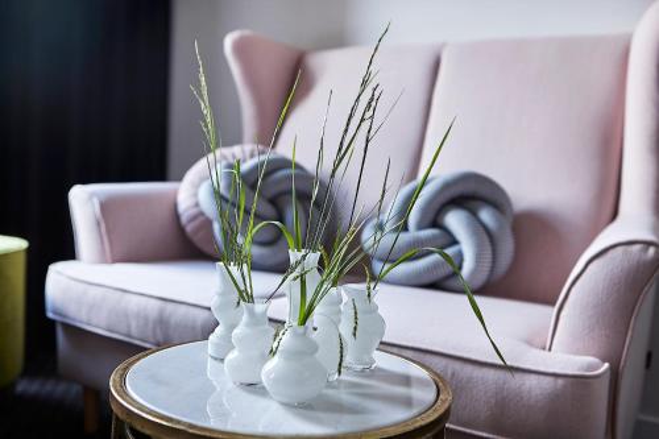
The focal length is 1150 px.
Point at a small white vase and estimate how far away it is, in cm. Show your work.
Position in the image: (224, 313)
Endpoints: (220, 359), (229, 266)
Span in pixels = √((229 - 220)² + (359 - 266)²) = 93 px
True span ≈ 13.1 cm
Distance from the camera = focal length · true span / span in pixels = 1150 · 13.1 / 93 = 162.0 cm
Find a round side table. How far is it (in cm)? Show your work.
Position in the image: (252, 413)
Endpoints: (110, 397), (450, 408)
Span in pixels = √((450 - 110)² + (408 - 397)²) = 340 px
True span ≈ 43.6 cm
Distance from the camera = focal length · true span / span in pixels = 1150 · 43.6 / 340 = 147.5 cm
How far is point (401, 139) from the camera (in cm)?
240.7
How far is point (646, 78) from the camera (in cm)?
209.1
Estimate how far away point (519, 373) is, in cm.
167.8
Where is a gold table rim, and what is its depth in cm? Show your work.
Position in the image: (191, 430)
Endpoints: (112, 406), (450, 411)
Span in pixels = √((450 - 112)² + (411 - 406)²) = 338 px
True span ≈ 42.3 cm
Distance from the camera = focal length · true span / span in pixels = 1150 · 42.3 / 338 = 143.9 cm
